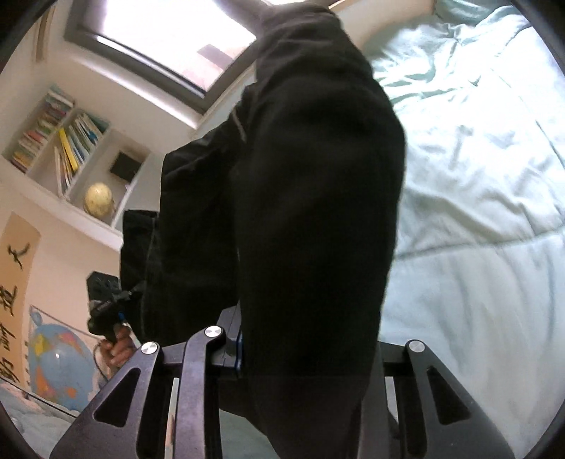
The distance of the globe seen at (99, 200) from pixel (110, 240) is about 10.4 inches.
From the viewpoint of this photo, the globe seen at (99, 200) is 37.8 inches away.
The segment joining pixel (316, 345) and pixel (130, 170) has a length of 66.1 inches.
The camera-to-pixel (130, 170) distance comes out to 48.6 inches.
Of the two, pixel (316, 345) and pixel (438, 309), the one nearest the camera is pixel (316, 345).
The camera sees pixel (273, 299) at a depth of 2.6 inches.
